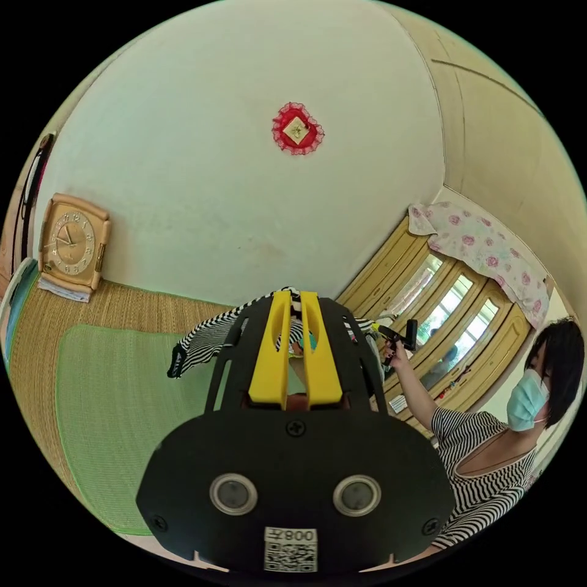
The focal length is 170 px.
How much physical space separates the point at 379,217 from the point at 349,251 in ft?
1.312

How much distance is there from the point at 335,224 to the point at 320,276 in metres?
0.429

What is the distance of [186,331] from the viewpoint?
24.81 inches

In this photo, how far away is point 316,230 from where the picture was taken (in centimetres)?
100.7

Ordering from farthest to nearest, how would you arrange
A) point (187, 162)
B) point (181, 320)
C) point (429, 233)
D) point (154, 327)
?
point (429, 233)
point (181, 320)
point (154, 327)
point (187, 162)

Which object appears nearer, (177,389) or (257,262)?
(177,389)

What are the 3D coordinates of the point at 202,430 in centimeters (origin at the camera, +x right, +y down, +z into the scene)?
(-3.3, 4.5, 4.3)

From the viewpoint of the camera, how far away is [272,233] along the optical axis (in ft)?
2.811

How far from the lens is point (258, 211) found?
73.5 cm

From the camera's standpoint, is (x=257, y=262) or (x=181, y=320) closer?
(x=181, y=320)

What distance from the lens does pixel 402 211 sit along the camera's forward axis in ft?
4.514

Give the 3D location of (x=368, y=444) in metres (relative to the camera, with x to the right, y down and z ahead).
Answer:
(0.023, 0.047, 0.041)

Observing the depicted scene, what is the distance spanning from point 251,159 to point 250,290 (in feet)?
2.338

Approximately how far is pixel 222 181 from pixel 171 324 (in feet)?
2.020

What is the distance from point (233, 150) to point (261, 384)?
0.783 m

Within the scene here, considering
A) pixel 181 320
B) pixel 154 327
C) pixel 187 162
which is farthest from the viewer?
pixel 181 320

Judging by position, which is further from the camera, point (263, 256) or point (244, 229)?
point (263, 256)

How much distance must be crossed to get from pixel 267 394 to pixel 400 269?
1.662m

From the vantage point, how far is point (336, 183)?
0.850 metres

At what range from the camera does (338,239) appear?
118.0 centimetres

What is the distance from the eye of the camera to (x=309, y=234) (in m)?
1.001

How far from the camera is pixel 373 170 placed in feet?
2.935

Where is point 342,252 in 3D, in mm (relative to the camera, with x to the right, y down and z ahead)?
(352, -365, 1311)
